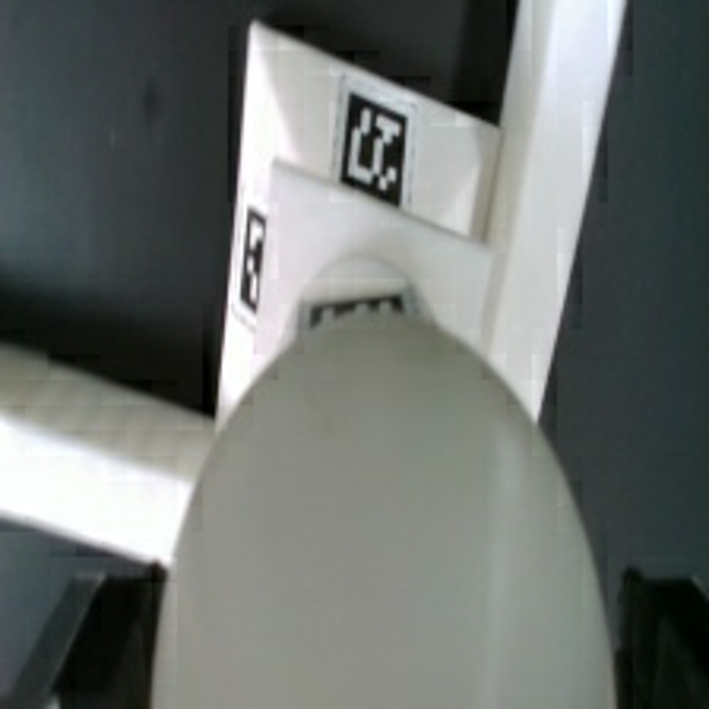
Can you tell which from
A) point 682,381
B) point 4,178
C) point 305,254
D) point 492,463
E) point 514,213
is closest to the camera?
point 492,463

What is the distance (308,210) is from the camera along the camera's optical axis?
11.8 centimetres

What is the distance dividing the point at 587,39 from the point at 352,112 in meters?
0.070

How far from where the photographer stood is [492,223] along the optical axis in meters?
0.170

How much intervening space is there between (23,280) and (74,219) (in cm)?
2.4

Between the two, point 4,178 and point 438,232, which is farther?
point 4,178

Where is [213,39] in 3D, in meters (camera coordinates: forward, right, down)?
(0.169, -0.049, -0.059)

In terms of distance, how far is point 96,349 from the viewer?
7.40 inches

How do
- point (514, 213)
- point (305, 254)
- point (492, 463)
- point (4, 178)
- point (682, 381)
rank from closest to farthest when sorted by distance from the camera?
point (492, 463), point (305, 254), point (514, 213), point (4, 178), point (682, 381)

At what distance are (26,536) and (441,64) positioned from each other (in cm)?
19.2

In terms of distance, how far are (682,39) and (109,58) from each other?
0.198m

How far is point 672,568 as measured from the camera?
21.8cm

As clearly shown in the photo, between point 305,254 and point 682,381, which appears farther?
point 682,381

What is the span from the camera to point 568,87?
146 mm

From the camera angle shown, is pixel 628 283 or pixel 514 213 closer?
pixel 514 213

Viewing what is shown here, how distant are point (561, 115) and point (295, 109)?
8.0 centimetres

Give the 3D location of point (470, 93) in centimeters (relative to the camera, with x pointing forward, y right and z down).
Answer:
(17.6, 3.9, -5.1)

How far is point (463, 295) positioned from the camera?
4.85 inches

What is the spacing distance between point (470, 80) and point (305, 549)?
144mm

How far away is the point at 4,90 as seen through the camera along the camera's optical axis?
169 millimetres

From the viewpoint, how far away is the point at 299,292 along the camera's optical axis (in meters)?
0.121

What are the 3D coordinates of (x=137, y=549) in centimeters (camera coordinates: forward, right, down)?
(17.0, -7.5, 3.8)

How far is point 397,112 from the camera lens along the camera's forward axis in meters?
0.163
